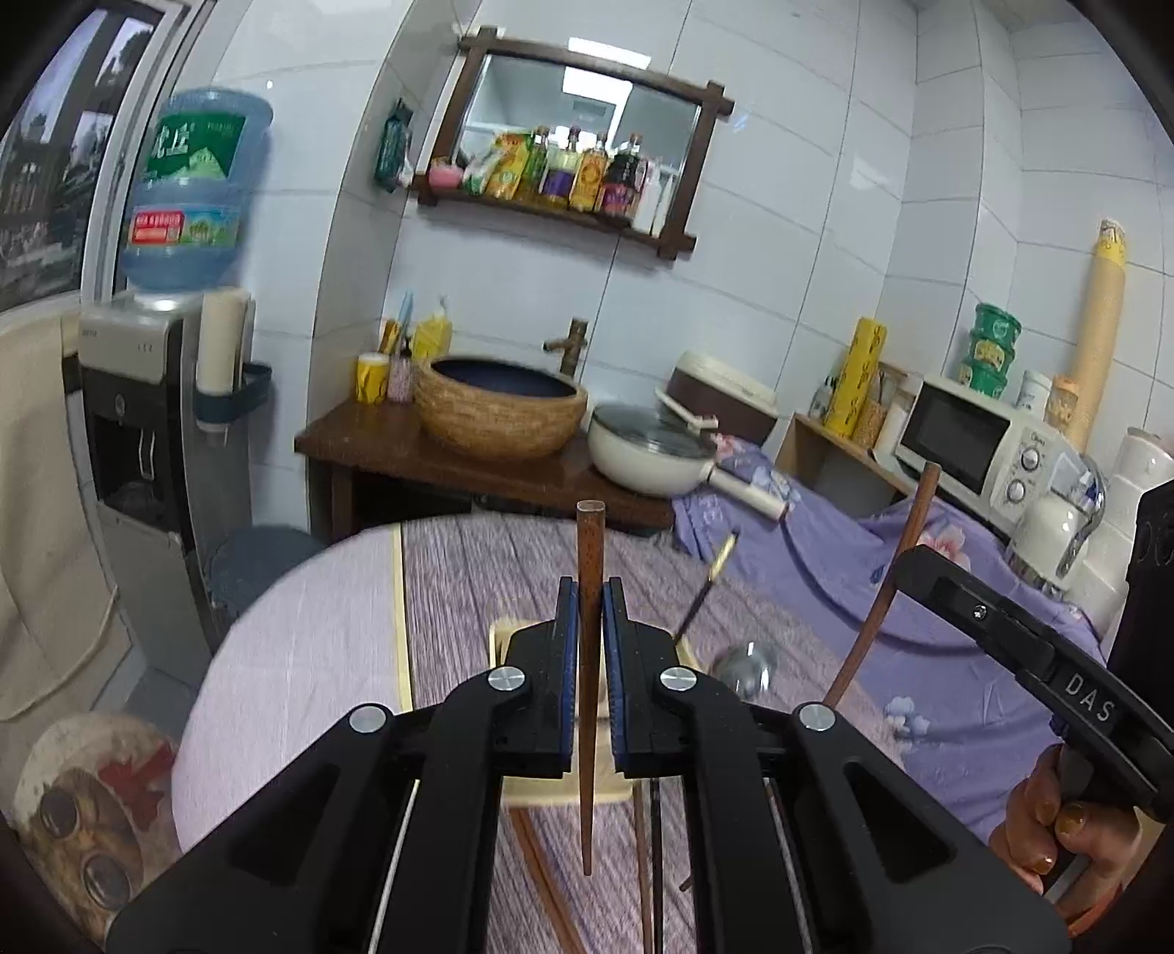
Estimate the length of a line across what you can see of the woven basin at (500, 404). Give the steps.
Real span ~ 35.8 cm
Edges: (410, 394), (578, 426)
Span in the image = sqrt((578 - 410)**2 + (426 - 394)**2) = 171 px
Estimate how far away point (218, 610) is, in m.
0.646
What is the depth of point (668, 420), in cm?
102.3
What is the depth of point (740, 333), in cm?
122.8
